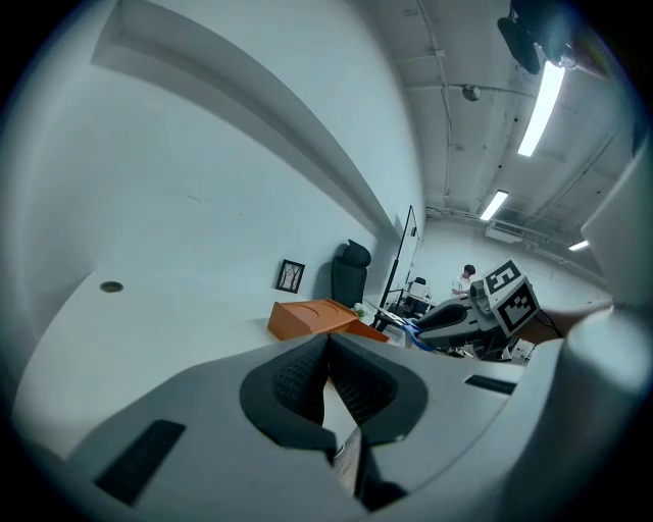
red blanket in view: no
spatial distance pixel (383, 281) to the pale grey wall at (204, 153): 101.5 in
